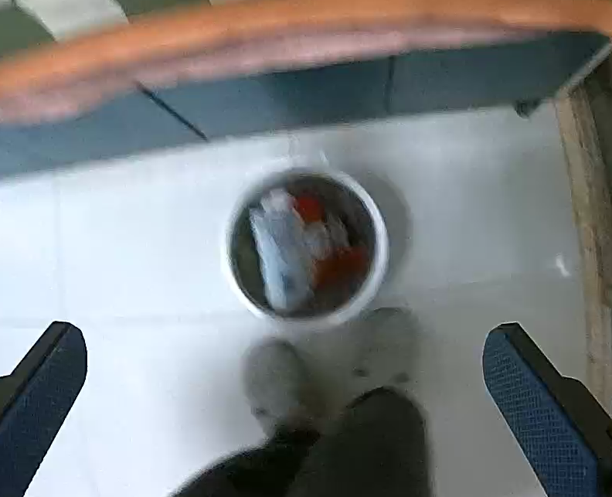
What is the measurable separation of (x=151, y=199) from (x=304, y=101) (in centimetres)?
46.2

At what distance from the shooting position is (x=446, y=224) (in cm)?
95.0

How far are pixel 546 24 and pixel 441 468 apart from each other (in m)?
0.877

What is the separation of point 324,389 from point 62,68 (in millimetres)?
782

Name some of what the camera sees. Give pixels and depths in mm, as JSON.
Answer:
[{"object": "round waste bin", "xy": [306, 248], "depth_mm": 762}]

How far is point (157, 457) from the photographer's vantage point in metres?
1.008

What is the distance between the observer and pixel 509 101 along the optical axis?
2.822 feet

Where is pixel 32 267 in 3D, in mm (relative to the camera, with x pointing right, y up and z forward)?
(-678, -61, 1072)

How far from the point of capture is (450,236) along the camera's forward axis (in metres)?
0.948

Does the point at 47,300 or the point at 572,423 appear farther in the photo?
the point at 47,300

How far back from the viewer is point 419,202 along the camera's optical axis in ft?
3.148

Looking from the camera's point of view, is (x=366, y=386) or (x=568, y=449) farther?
(x=366, y=386)

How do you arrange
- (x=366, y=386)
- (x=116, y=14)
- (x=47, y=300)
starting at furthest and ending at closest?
1. (x=47, y=300)
2. (x=366, y=386)
3. (x=116, y=14)

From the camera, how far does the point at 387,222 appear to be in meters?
0.967

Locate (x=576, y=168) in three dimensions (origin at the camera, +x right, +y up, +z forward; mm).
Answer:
(578, 154, 907)

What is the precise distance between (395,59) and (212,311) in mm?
641

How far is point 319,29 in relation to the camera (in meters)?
0.404

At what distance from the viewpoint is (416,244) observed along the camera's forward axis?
95.7 centimetres
